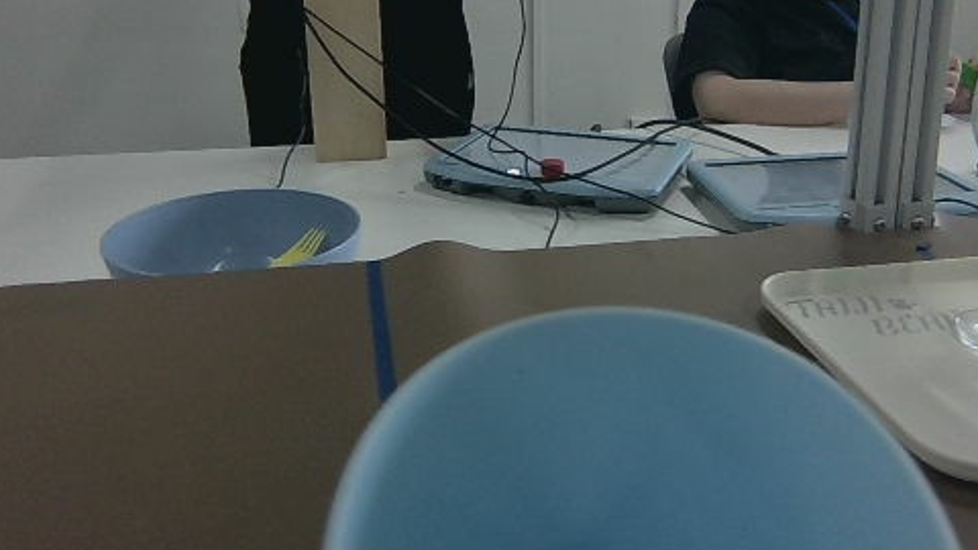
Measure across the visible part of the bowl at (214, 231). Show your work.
Real size ≈ 19.6 cm
Opposite edges: (102, 239), (360, 221)
Apparent size = sqrt((360 - 102)^2 + (239 - 221)^2) = 259 px
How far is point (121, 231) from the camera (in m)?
0.747
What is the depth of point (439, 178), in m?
1.136
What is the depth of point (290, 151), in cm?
129.9
